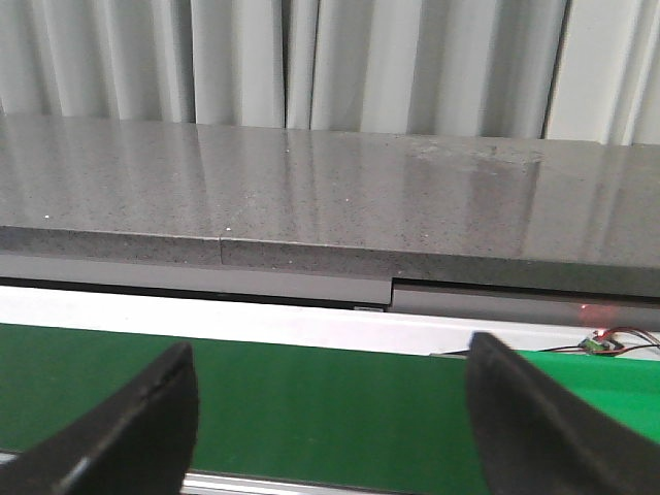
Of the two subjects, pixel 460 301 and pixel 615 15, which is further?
pixel 615 15

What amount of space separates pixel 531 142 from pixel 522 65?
6.11 inches

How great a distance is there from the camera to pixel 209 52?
102.9 centimetres

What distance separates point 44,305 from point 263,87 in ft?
1.995

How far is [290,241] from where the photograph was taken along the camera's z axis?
24.36 inches

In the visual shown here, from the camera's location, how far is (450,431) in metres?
0.388

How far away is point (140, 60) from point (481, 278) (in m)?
0.854

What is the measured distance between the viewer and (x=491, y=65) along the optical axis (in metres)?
1.011

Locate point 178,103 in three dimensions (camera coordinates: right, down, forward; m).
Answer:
(-0.331, -0.284, 1.082)

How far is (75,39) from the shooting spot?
1.052 m

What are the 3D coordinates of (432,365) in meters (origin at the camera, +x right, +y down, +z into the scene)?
(0.089, 0.116, 0.455)

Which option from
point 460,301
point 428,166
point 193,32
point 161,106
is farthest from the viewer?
point 161,106

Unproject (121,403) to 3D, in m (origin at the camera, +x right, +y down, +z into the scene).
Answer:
(-0.036, 0.028, 0.085)

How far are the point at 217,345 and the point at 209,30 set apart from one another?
2.449 feet

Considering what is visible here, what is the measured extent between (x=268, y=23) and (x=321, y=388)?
795 mm

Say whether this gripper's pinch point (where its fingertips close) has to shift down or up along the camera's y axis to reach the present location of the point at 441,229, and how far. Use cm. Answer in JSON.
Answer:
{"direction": "up", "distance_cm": 4.2}

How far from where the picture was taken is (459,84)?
103.6 cm

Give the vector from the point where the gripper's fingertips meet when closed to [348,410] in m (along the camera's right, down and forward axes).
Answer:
(0.011, 0.108, 0.290)

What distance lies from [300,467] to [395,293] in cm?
31.2

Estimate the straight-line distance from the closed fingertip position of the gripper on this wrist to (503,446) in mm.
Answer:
39

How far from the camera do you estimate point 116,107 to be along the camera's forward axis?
3.701 ft

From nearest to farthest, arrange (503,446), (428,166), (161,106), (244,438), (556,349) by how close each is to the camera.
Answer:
1. (503,446)
2. (244,438)
3. (556,349)
4. (428,166)
5. (161,106)

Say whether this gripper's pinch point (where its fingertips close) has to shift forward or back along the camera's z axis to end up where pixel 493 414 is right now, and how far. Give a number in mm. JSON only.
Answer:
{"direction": "back", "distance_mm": 18}

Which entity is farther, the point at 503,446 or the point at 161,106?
the point at 161,106

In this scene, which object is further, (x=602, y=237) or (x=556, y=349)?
(x=602, y=237)

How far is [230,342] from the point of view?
0.483 m

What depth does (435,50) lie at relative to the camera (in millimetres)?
1012
